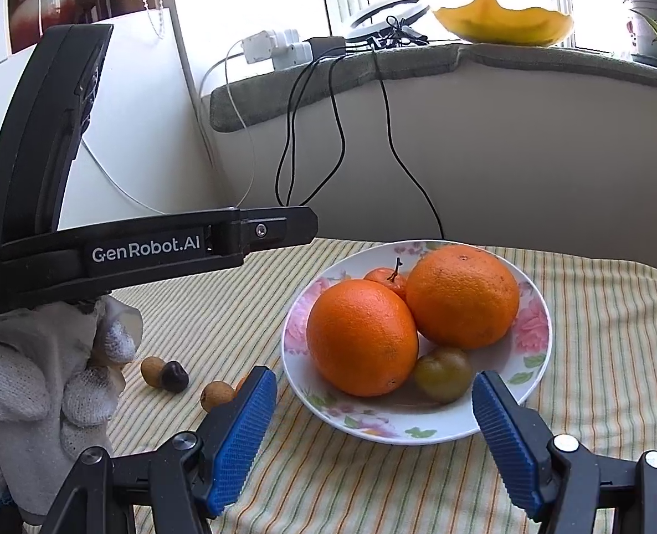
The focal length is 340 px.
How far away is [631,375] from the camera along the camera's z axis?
6.03 inches

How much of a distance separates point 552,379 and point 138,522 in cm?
29.5

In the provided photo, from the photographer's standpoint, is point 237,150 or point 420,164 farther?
point 237,150

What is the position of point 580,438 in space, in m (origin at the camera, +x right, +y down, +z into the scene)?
(0.140, 0.097, 0.135)

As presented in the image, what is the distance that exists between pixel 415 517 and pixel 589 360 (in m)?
0.157

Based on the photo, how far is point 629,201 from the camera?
0.305 meters

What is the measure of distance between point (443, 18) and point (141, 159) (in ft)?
1.614

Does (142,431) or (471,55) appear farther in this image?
(471,55)

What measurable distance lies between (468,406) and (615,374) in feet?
0.380

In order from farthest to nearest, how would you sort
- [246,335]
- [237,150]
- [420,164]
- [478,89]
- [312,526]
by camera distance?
[237,150]
[420,164]
[478,89]
[246,335]
[312,526]

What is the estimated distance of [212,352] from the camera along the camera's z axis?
277 millimetres

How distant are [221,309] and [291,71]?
0.346m

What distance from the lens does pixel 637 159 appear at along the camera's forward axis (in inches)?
10.66

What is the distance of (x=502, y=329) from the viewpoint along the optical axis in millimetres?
177

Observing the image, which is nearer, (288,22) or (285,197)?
(285,197)

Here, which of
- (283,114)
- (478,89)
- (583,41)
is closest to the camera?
(478,89)

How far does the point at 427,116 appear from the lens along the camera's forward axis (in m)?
0.387

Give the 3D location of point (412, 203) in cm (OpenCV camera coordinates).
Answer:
(11.9, -9.3, 47.1)

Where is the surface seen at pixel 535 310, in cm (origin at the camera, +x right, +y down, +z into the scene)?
(13.4, 2.7, 19.1)

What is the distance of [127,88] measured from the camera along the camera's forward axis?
0.426 meters

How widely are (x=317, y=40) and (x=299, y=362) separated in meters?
0.487

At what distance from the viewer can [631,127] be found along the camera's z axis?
25.6cm

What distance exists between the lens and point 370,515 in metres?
0.142
